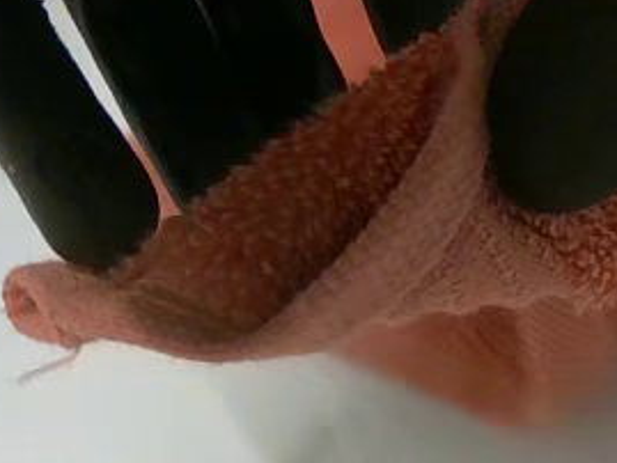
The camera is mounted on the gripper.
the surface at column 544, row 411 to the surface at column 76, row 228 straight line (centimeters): 11.6
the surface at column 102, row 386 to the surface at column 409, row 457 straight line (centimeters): 13.6
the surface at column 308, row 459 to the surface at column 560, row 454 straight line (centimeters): 7.0
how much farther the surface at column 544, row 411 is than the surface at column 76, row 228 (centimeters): 7.3
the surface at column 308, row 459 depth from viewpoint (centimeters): 23.0
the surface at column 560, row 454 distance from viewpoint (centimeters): 18.5
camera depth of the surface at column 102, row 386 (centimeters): 30.8
